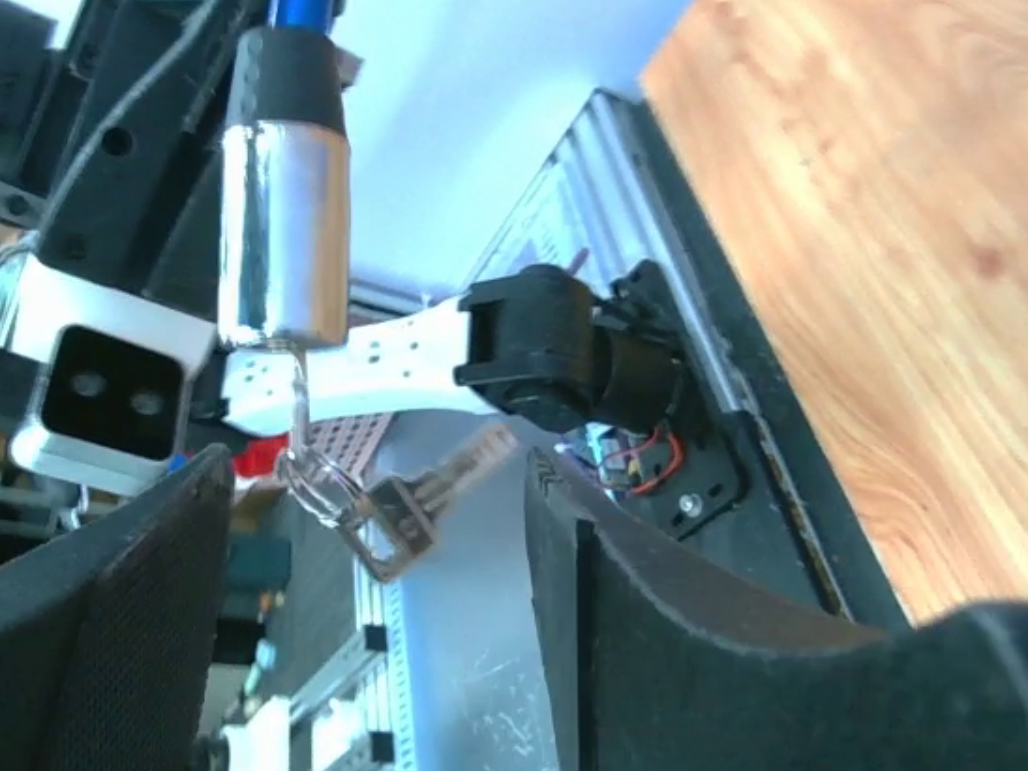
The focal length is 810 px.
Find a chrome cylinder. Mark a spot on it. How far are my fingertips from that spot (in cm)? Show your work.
Where the fingertips would meet: at (381, 465), depth ~ 14.9 cm
Chrome cylinder: at (286, 158), depth ~ 14.5 cm
Forward = object depth - fingertip depth = 14.5 - 14.9 = -0.4 cm
Right of the fingertips ~ -1.7 cm
Down from the fingertips ~ -5.6 cm
Straight-line distance = sqrt(forward**2 + right**2 + down**2) = sqrt((-0.4)**2 + (-1.7)**2 + (-5.6)**2) = 5.9 cm
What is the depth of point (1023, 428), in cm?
33.6
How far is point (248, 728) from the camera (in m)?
1.020
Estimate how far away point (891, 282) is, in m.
0.408
